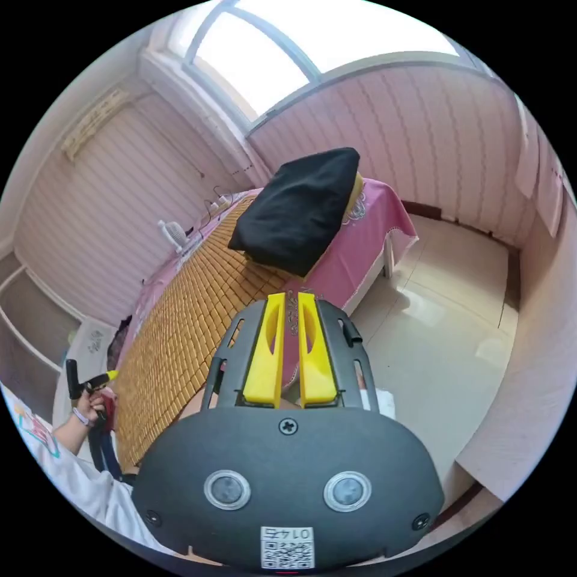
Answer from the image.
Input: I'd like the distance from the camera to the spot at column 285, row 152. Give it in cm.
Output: 108.1 cm
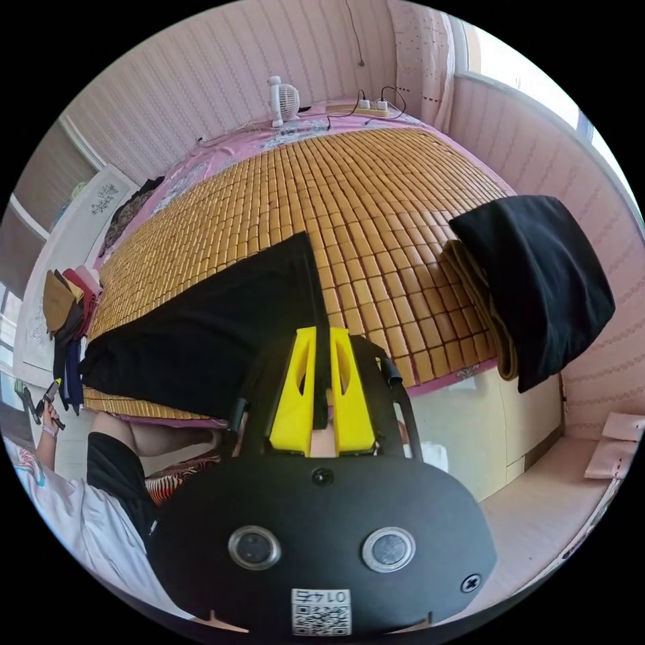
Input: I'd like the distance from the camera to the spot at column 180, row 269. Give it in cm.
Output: 33.1 cm
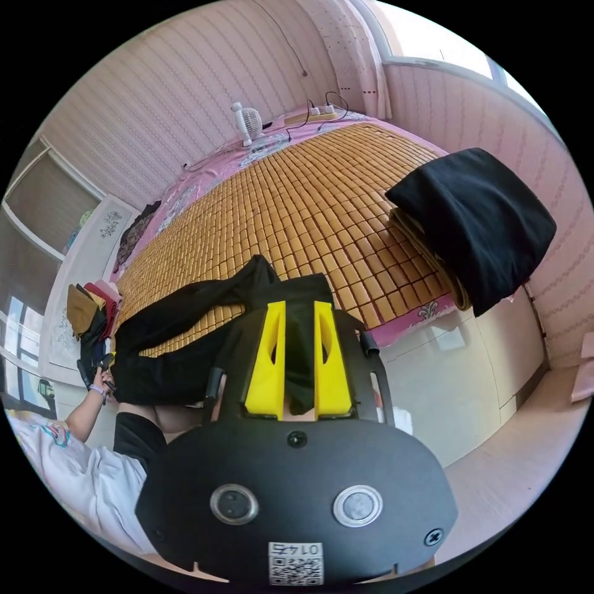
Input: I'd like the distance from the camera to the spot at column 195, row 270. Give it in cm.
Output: 41.6 cm
